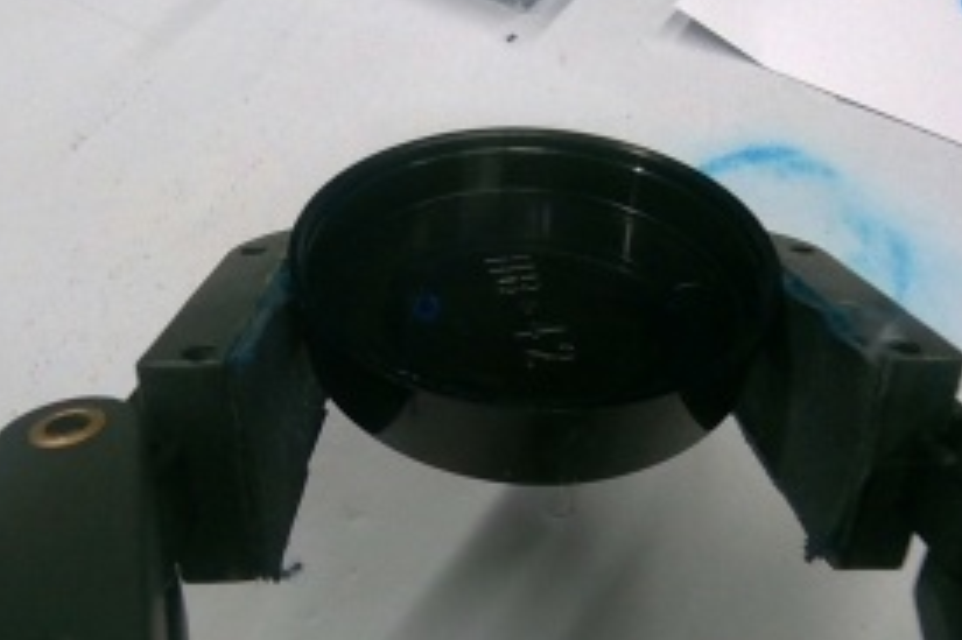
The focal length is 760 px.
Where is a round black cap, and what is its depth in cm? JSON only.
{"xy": [536, 313], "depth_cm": 9.3}
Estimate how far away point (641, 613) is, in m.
0.12
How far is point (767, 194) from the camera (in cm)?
15.4
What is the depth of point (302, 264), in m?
0.08
